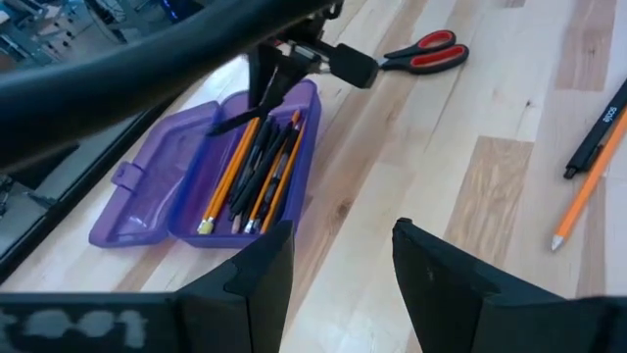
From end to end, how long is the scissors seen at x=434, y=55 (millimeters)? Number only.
90

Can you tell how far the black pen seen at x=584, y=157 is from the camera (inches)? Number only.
10.2

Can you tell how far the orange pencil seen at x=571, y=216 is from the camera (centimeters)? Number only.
23.7

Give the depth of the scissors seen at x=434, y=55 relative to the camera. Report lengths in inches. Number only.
15.3

